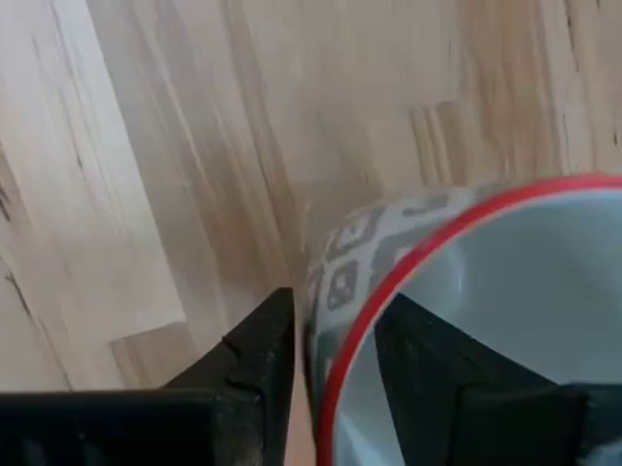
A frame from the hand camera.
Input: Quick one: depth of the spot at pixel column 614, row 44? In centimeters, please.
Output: The range from the camera to the spot at pixel column 614, row 44 is 17.1 cm.
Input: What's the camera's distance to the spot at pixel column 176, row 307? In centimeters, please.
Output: The camera is separated from the spot at pixel column 176, row 307 by 16.2 cm.
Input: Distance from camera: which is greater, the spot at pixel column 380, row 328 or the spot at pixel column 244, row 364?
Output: Given the spot at pixel column 380, row 328 and the spot at pixel column 244, row 364, the farther one from the lens is the spot at pixel column 380, row 328.
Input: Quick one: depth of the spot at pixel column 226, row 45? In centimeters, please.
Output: The camera sees the spot at pixel column 226, row 45 at a depth of 15.3 cm.
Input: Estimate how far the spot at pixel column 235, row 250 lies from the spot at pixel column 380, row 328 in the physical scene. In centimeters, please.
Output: The distance from the spot at pixel column 380, row 328 to the spot at pixel column 235, row 250 is 8.1 cm.
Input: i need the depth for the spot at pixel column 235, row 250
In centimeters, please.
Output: The range from the camera to the spot at pixel column 235, row 250 is 16.2 cm.
